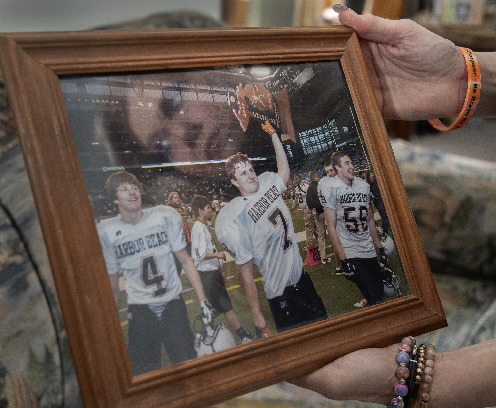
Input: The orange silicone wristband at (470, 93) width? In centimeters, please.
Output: 1.0 centimeters.
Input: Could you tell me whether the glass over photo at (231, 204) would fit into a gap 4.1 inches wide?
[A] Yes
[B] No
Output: B
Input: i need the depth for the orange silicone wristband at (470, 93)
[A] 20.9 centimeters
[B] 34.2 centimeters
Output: B
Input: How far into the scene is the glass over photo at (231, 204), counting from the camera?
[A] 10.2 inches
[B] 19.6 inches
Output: A
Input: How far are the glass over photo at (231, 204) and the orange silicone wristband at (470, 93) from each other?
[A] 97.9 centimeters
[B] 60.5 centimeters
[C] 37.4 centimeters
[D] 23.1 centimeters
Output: D
